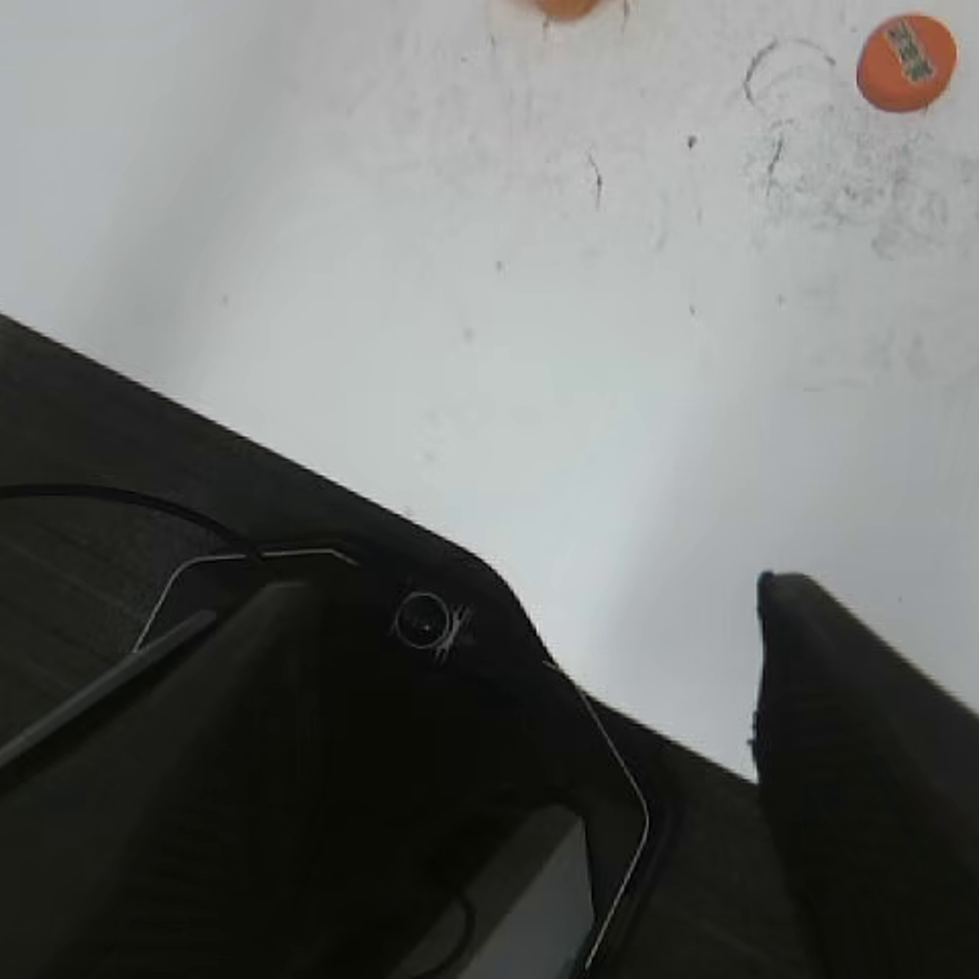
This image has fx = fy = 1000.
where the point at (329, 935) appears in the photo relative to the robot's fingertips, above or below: below
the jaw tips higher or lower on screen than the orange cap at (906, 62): lower
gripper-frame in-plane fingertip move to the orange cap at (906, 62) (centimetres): 12.0 to the right, 5.4 up
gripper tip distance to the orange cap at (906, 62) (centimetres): 26.9
